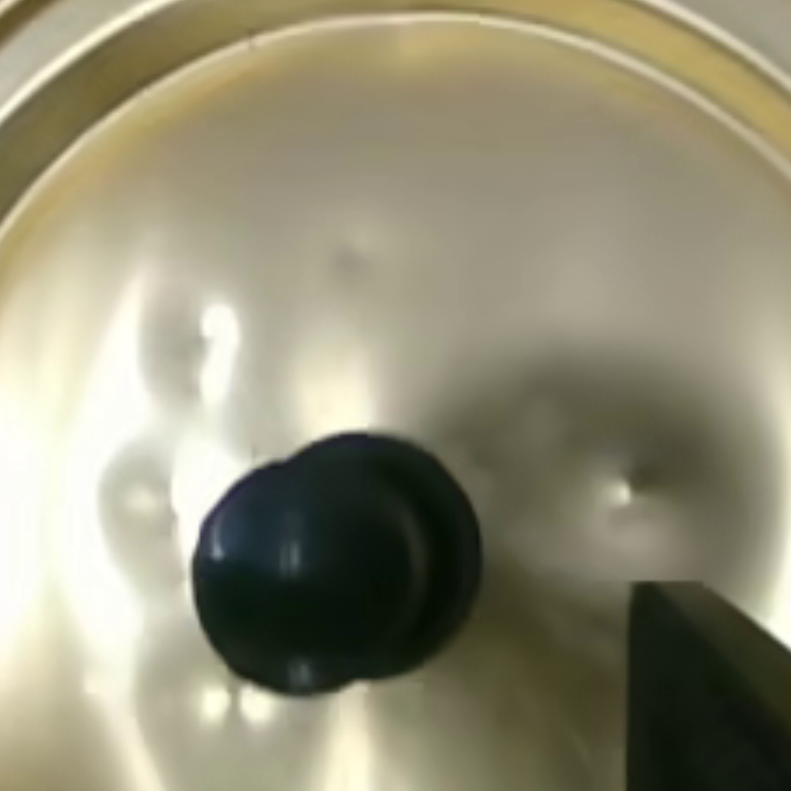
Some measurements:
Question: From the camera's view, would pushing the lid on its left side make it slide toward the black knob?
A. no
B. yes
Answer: A

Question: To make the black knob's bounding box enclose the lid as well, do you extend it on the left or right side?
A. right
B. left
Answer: A

